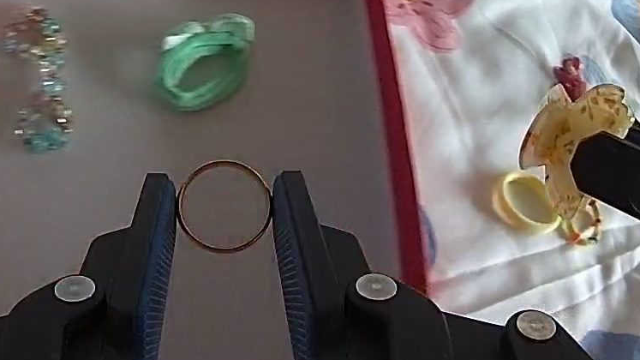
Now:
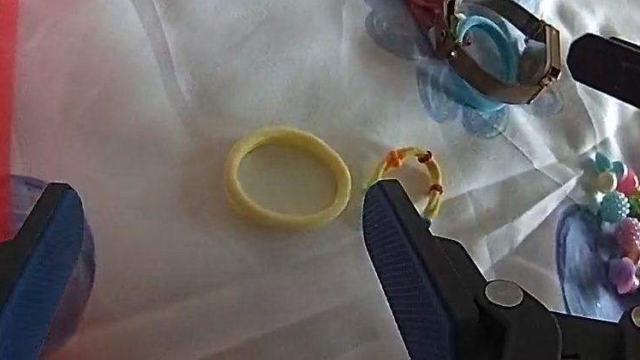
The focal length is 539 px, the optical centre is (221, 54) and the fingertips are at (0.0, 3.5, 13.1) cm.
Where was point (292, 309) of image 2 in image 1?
[534, 280]
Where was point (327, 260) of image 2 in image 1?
[548, 254]
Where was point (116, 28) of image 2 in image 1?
[424, 89]
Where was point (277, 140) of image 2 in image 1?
[520, 179]
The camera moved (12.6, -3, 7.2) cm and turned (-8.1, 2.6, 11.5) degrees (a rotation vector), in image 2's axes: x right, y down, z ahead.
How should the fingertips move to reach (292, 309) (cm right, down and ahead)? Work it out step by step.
In image 1: (534, 280)
Lens distortion: too large to triangulate
Depth ~ 14.6 cm
Right of the camera ~ 2.1 cm
Down from the camera ~ 7.5 cm
Offset = (right, down, depth) - fingertips = (2.1, 7.5, 14.6) - (0.0, 3.5, 13.1) = (2.1, 4.0, 1.5) cm
Is that point where the fingertips would close? no
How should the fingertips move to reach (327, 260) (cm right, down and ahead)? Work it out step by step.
In image 1: (548, 254)
Lens distortion: too large to triangulate
Depth ~ 15.6 cm
Right of the camera ~ 3.3 cm
Down from the camera ~ 6.4 cm
Offset = (right, down, depth) - fingertips = (3.3, 6.4, 15.6) - (0.0, 3.5, 13.1) = (3.3, 2.9, 2.5) cm
Is that point where the fingertips would close? no
